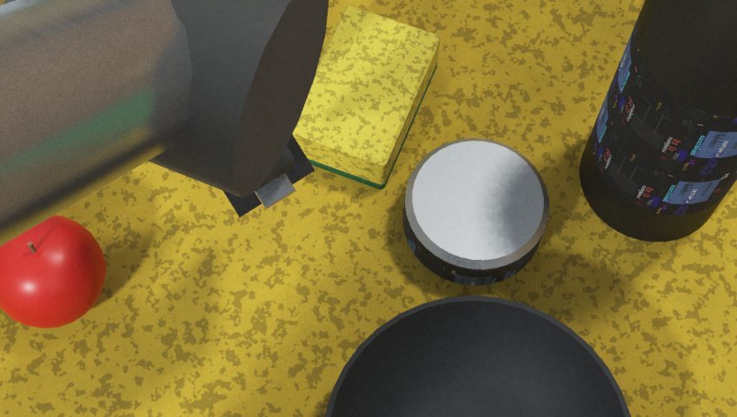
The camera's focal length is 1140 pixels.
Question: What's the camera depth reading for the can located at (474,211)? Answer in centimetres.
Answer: Roughly 66.5 centimeters.

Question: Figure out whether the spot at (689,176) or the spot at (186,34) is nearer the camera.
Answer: The spot at (186,34).

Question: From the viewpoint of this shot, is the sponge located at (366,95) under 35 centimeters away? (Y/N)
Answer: N.

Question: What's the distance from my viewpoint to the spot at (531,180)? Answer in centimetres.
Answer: Roughly 67.4 centimeters.

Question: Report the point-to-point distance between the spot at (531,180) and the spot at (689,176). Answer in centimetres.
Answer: Roughly 9.6 centimeters.

